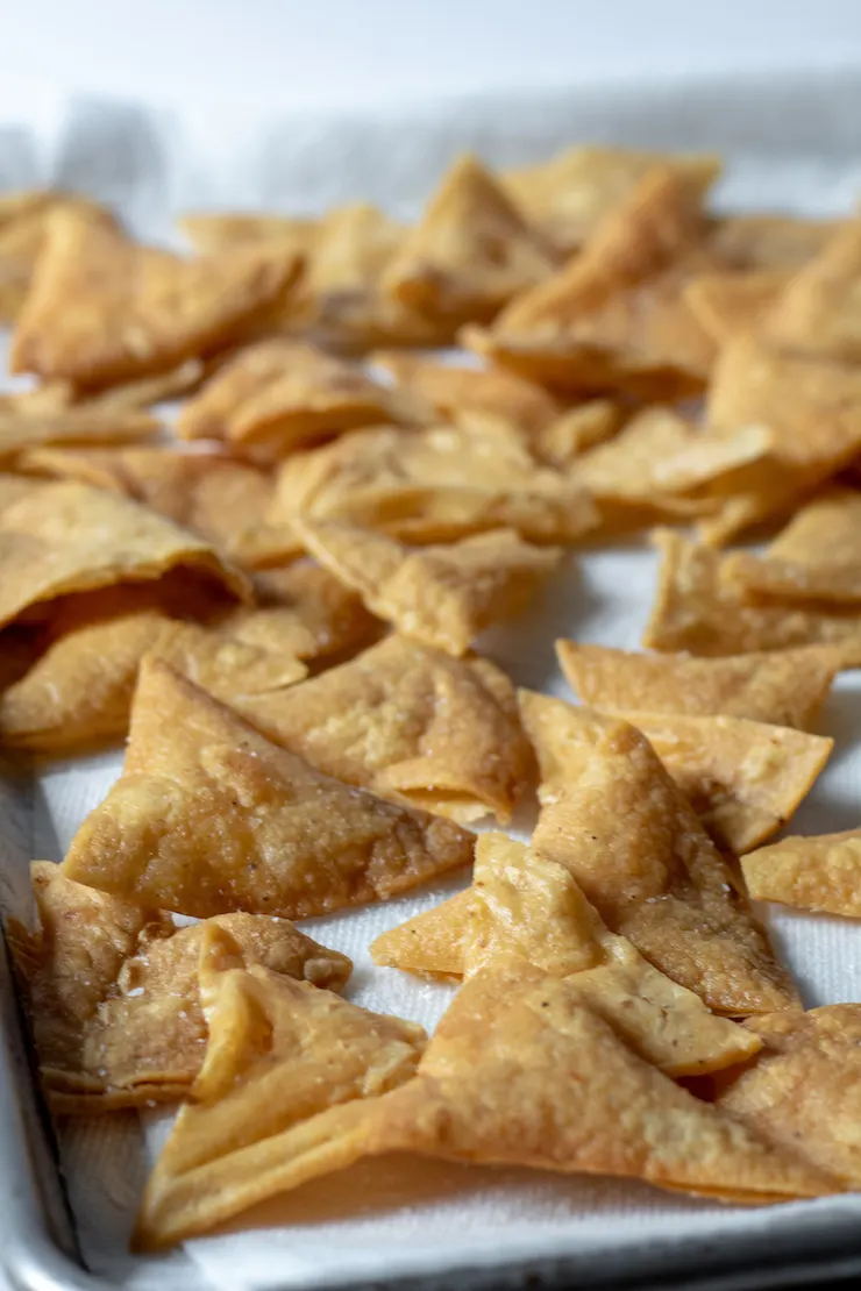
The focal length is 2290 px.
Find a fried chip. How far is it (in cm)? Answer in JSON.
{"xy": [246, 820], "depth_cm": 35.7}
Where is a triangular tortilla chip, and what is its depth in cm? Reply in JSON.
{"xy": [472, 1115], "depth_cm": 29.8}
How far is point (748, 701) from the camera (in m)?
0.40
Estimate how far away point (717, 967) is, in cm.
33.6
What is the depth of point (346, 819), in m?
0.36
